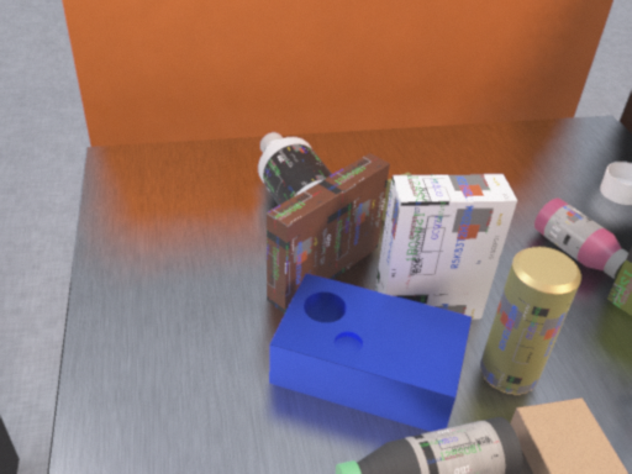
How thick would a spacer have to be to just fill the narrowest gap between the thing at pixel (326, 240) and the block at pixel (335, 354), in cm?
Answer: 1.0 cm.
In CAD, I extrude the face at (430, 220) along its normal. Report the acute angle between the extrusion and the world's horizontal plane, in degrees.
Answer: 0°.
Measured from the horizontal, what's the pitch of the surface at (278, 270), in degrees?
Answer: 90°.
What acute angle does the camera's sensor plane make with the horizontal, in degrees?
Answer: 50°.
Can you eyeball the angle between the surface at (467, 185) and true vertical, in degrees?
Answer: 90°.
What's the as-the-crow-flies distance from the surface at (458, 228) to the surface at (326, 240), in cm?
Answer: 13.1 cm.
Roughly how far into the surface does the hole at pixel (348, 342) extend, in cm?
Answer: 0.6 cm.
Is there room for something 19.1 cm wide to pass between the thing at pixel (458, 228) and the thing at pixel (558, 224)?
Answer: No.
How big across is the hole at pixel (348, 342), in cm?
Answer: 2.5 cm.
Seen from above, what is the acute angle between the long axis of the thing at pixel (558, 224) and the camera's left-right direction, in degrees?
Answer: 57°.
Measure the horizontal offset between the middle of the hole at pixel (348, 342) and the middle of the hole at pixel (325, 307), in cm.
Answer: 4.5 cm.
